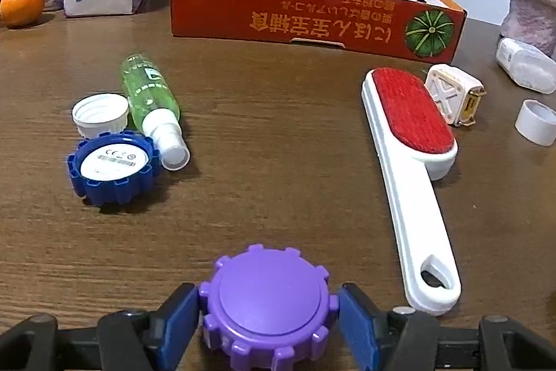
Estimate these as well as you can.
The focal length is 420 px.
How broad is the purple gear-shaped cap near (267, 310)? Answer: roughly 1.7 inches
Of the orange near (21, 5) and the purple gear-shaped cap near (267, 310), which has the smaller depth? Answer: the purple gear-shaped cap
The blue gear cap near (114, 167) or the green spray bottle near (154, 106), farther from camera? Answer: the green spray bottle
